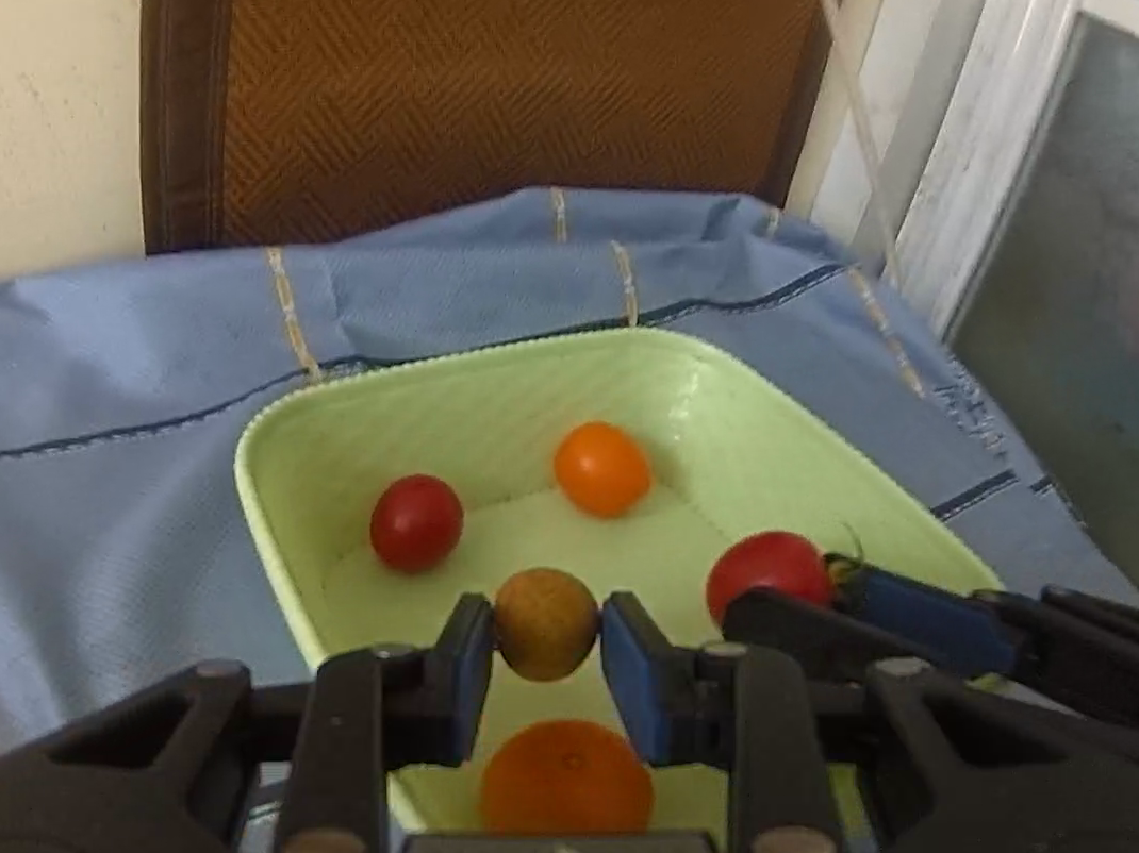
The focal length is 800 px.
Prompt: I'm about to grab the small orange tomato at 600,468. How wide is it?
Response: Somewhere near 3.2 centimetres.

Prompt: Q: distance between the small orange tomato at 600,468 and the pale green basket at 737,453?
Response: Somewhere around 5.0 centimetres.

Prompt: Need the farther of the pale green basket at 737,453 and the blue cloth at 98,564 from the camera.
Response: The farther one is the pale green basket.

